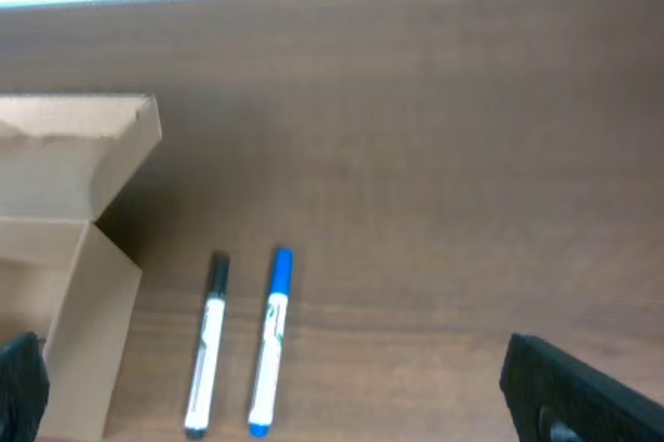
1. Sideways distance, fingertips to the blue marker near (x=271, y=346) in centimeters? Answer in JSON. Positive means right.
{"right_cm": -0.7}
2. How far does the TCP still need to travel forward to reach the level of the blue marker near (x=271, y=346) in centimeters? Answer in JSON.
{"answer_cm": 20.7}
